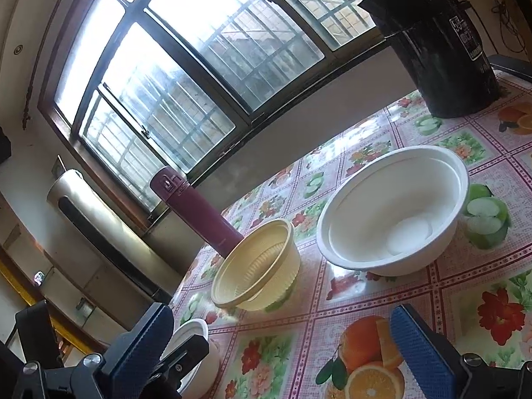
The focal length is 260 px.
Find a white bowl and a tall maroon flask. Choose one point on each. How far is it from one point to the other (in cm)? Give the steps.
White bowl: at (390, 219), depth ≈ 26.1 cm
Tall maroon flask: at (174, 191), depth ≈ 46.0 cm
Difference across the image ≈ 32.5 cm
Depth difference = 46.0 - 26.1 = 19.9 cm
Total distance = sqrt(difference across the image^2 + depth difference^2) = sqrt(32.5^2 + 19.9^2) = 38.1 cm
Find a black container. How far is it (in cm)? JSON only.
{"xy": [439, 48], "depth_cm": 24.8}
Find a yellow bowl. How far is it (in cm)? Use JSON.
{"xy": [254, 265], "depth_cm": 39.4}
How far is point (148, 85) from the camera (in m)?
1.37
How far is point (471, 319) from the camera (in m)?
0.13
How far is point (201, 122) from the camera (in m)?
1.52
